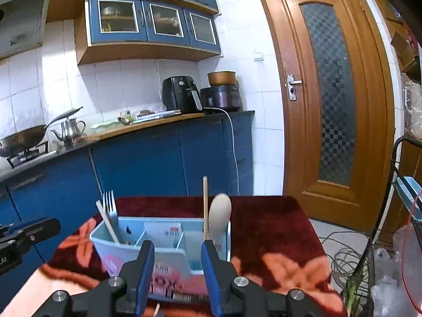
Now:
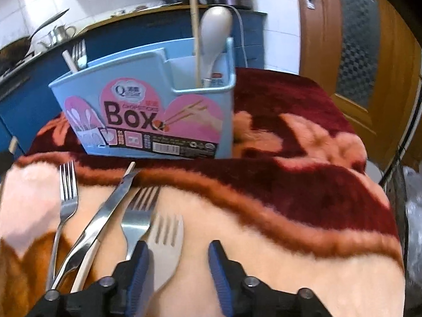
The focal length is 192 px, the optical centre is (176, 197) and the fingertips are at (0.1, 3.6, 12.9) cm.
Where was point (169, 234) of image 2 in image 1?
out of view
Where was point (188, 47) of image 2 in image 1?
[199, 226]
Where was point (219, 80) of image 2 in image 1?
[219, 249]
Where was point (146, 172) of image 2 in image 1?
[169, 313]
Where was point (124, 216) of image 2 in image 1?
out of view
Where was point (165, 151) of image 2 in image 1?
[181, 299]
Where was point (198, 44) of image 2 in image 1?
[206, 225]
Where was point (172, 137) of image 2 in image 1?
[187, 293]
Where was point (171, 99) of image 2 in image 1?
[189, 276]
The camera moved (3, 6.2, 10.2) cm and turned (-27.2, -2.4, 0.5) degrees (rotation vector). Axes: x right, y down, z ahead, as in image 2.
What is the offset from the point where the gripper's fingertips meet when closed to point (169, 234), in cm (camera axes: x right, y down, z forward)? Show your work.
Match in image 1: out of view, so can't triangulate
Depth by eye ≈ 13.6 cm
Right of the camera = (x - centre x) · depth / focal length = (169 - 176) · 13.6 / 192 = -0.5 cm
Down from the camera = (y - centre y) · depth / focal length = (234 - 197) · 13.6 / 192 = 2.6 cm
From the fingertips = (right, down, depth) - fingertips = (-0.5, 2.6, 13.6) - (0.1, 3.6, 12.9) = (-0.6, -1.0, 0.7) cm
If I closed now, would that point be between the fingertips? maybe
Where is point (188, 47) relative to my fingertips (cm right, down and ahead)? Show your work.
Match in image 1: (199, 226)
Lens distortion: too large to triangulate
Depth by eye ≈ 14.3 cm
Right of the camera ≈ 1.2 cm
Down from the camera ≈ -14.3 cm
From the fingertips = (right, down, depth) - fingertips = (1.2, -14.3, 14.3) - (0.1, 3.6, 12.9) = (1.1, -17.9, 1.4) cm
If I closed now, would that point be between the fingertips? no
